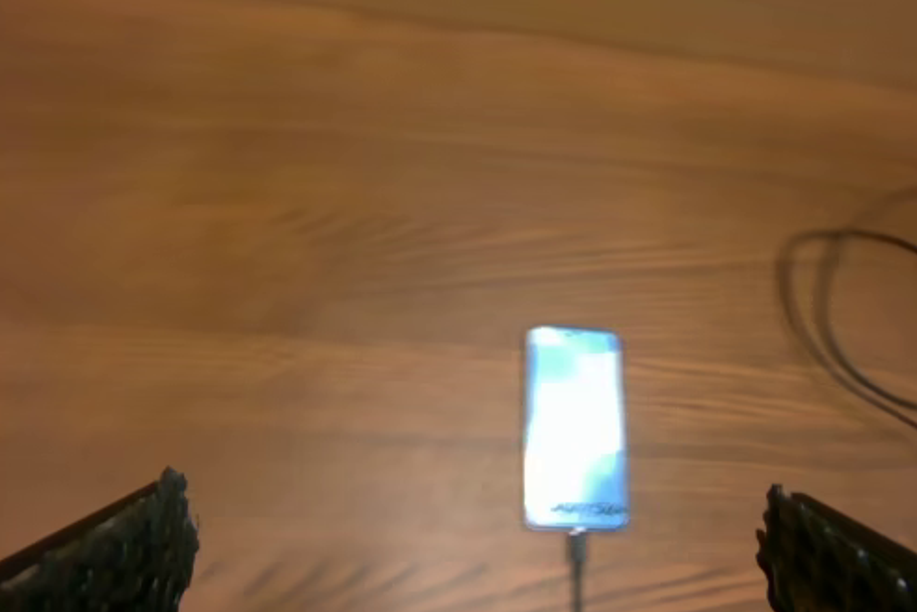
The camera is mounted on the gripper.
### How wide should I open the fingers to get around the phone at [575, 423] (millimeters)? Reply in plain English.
To grasp the phone at [575, 423], the gripper must open about 79 mm.

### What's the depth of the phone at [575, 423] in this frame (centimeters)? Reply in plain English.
Relative to the camera, the phone at [575, 423] sits at a depth of 47.5 cm.

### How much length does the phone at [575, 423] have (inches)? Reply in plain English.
The overall length of the phone at [575, 423] works out to 6.2 in.

